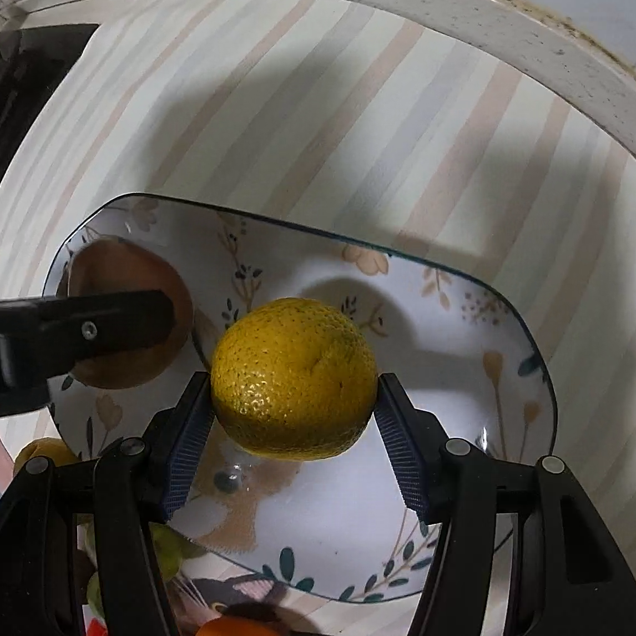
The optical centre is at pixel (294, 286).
- What is the camera-relative position of the apple, in inches, with the axes x right, y down, z forward?
= (-2.5, -0.2, 4.5)
